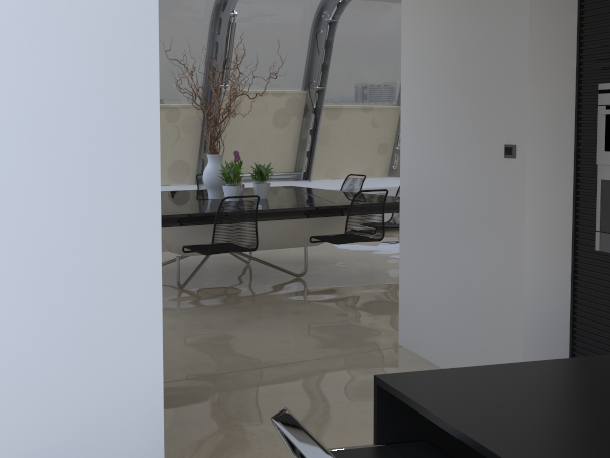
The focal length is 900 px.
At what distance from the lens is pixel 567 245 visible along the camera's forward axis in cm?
466

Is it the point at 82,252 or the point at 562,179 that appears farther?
the point at 562,179

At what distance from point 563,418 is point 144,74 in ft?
4.40

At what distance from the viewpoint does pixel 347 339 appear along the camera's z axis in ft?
20.3

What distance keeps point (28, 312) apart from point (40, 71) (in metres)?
0.64

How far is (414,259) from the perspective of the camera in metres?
5.80

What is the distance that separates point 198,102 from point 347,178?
2.22 metres

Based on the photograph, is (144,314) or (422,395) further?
(144,314)

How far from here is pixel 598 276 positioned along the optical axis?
14.8 feet

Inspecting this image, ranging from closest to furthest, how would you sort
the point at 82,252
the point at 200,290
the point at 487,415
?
1. the point at 487,415
2. the point at 82,252
3. the point at 200,290

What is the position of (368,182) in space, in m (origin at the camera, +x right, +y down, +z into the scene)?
(0.86, -0.64, 12.41)

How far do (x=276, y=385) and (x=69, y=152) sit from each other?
2.99 metres

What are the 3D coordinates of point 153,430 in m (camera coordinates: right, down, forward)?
(-0.42, 0.56, 2.49)

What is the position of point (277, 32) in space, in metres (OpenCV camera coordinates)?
(-0.35, -2.48, 11.26)

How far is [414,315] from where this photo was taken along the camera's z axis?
5834mm

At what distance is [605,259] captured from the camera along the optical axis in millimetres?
4447

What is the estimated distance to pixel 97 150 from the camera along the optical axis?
7.74 ft

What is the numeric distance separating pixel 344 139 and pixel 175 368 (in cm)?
739

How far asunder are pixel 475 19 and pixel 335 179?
738 centimetres

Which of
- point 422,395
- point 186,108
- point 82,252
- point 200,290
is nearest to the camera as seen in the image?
point 422,395

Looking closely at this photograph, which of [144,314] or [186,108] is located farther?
[186,108]

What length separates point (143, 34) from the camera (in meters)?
2.36

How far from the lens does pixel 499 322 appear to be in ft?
15.9
